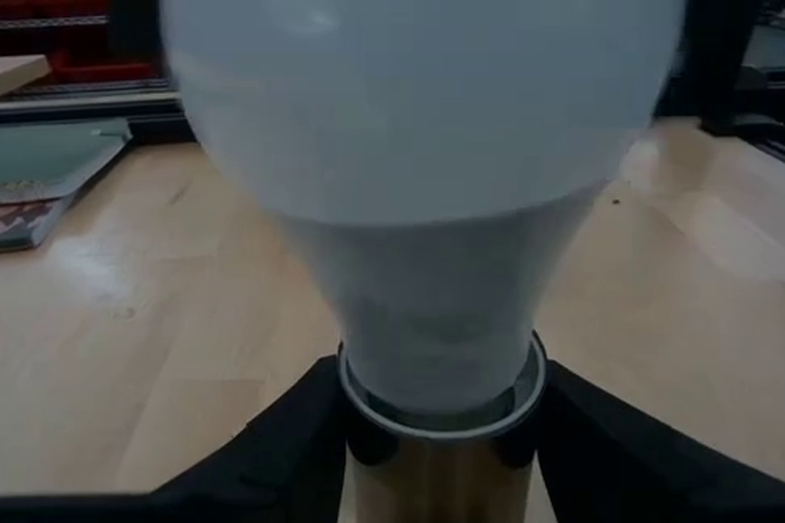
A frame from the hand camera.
By how much, and which way, is the bulb located at <425, 123> off to the side of the gripper? Roughly is fine. -> Left 7 millimetres
How far does the bulb located at <425, 123> lie from the point of view of this shot? Roughly is fine. -> 53 millimetres
